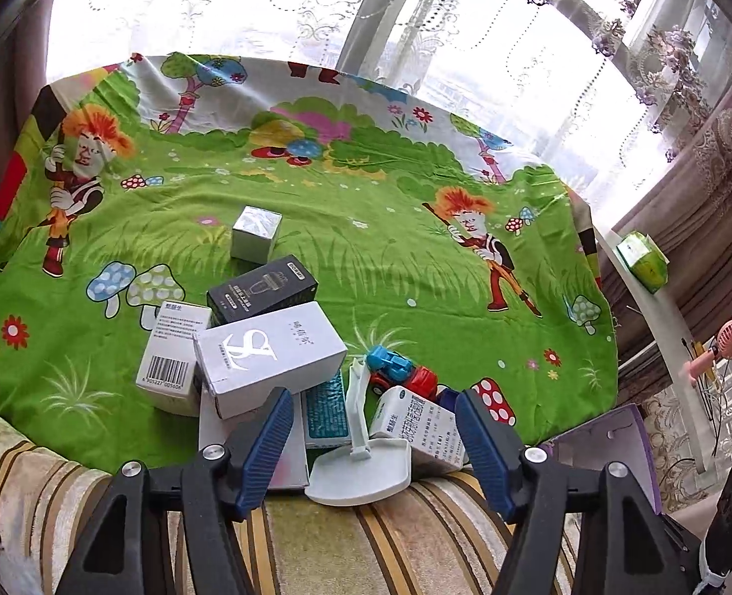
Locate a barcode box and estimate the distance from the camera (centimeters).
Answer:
(172, 361), 16.3 centimeters

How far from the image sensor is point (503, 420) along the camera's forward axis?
269 mm

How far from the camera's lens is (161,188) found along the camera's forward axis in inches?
11.95

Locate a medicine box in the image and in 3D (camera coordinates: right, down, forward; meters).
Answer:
(421, 430), at (0.038, 0.091, 0.194)

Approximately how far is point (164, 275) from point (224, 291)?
0.286 ft

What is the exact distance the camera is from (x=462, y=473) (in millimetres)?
201

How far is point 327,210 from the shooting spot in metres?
0.378

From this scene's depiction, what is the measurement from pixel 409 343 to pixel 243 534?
221 mm

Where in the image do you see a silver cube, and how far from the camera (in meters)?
(255,234), 0.264 meters

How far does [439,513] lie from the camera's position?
15.1cm

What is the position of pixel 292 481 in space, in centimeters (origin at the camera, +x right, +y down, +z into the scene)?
(-4.3, 10.6, 15.2)

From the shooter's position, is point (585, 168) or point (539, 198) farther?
point (585, 168)

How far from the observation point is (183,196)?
31.2cm

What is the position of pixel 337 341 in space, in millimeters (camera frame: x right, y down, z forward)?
(-17, 26, 183)

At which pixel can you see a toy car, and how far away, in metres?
(401,371), 0.233 metres

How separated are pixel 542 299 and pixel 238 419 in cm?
44.0

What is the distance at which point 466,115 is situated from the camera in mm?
580

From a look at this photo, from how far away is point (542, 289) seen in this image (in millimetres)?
421

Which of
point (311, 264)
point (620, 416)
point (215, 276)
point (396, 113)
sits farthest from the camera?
point (396, 113)

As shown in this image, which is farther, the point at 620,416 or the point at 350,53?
the point at 350,53

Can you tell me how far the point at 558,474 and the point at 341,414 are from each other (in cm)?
15.7

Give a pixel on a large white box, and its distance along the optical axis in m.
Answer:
(269,353), 0.161 m

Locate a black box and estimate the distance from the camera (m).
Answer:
[262,291], 0.224 m
